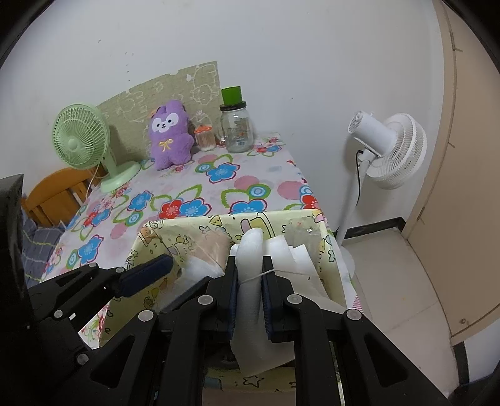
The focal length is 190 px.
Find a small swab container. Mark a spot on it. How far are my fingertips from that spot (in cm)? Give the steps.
Where the fingertips would meet: at (250, 267), depth ≈ 12.9 cm
Small swab container: at (205, 139), depth ≈ 54.7 cm
Ahead = object depth - fingertip depth = 54.7 - 12.9 = 41.8 cm
Right of the fingertips ≈ -13.3 cm
Down from the fingertips ≈ -26.5 cm
Distance = √(ahead² + right² + down²) = √(41.8² + (-13.3)² + (-26.5)²) = 51.2 cm
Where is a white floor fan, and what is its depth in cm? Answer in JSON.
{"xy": [387, 146], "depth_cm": 46.6}
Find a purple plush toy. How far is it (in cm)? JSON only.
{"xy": [170, 134], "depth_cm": 49.2}
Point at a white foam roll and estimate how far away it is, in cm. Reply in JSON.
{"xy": [250, 250], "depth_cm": 10.9}
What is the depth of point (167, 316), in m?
0.070
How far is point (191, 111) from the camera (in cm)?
55.8
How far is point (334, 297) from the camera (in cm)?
12.3
